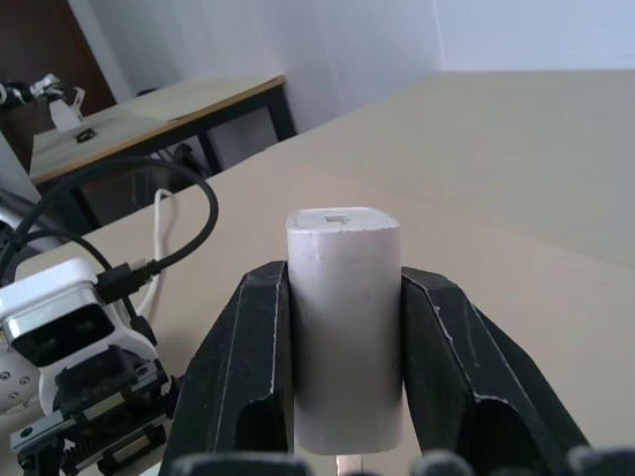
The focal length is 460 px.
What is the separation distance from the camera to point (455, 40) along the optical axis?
0.799 meters

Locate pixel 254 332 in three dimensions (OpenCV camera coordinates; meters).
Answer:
(-0.010, 0.014, 0.068)

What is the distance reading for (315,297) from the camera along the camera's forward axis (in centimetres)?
8.2

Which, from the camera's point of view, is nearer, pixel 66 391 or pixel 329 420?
pixel 329 420

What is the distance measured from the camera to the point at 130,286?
9.47 inches

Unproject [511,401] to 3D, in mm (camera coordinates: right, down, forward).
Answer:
(26, 22, 61)

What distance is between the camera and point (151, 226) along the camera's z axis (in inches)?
24.09

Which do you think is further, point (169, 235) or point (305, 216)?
point (169, 235)

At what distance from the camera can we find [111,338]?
9.67 inches

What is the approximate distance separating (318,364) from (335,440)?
0.016 m

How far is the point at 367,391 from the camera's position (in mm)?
85

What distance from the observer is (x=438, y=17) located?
0.804 m

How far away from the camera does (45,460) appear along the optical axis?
221mm

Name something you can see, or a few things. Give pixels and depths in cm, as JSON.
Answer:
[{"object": "small white rounded block charger", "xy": [344, 326], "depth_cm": 8.2}]

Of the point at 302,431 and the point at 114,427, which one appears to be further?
the point at 114,427

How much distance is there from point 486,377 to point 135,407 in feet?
0.765

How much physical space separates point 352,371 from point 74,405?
0.199 metres

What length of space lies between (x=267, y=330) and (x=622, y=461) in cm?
4.6
